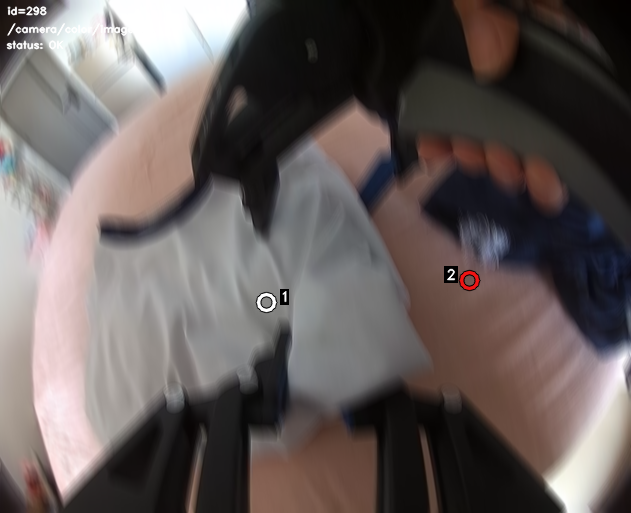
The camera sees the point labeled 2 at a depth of 0.133 meters.
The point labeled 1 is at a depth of 0.153 meters.
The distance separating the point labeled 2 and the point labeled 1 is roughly 0.135 meters.
